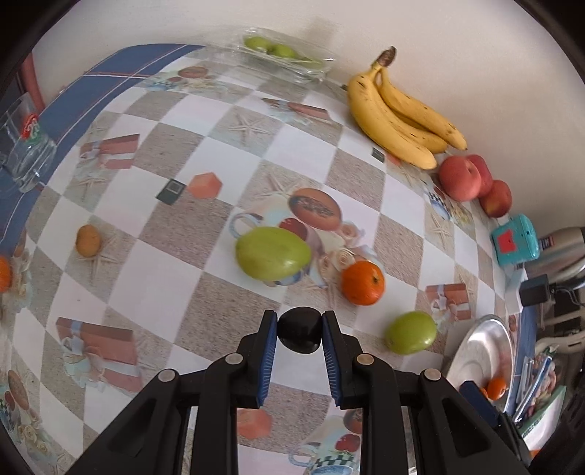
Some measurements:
### Which is closest to the camera between the big green fruit at (271, 254) and the dark fruit at (299, 329)?
1: the dark fruit
2: the big green fruit
1

### So how long's the big green fruit at (271, 254)?
1: 55 millimeters
2: 92 millimeters
1

### For my lab report, what is the width of the big green fruit at (271, 254)?
1: 37 millimeters
2: 74 millimeters
1

